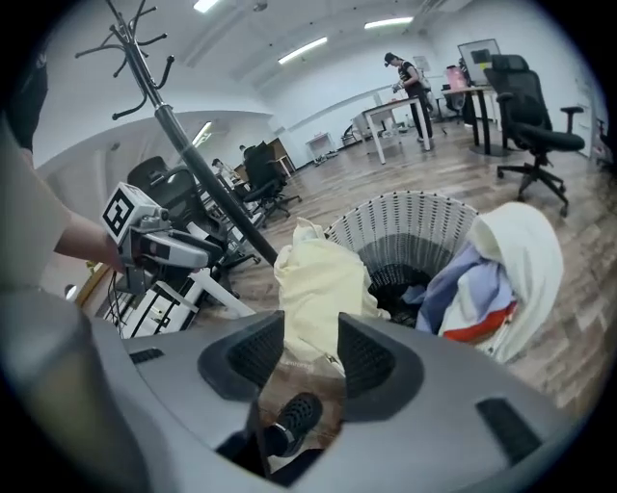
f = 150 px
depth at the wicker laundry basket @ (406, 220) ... 39 cm.
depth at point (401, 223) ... 41 cm.
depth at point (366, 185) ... 146 cm.
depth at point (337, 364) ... 16 cm.
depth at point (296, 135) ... 421 cm.
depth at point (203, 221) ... 96 cm.
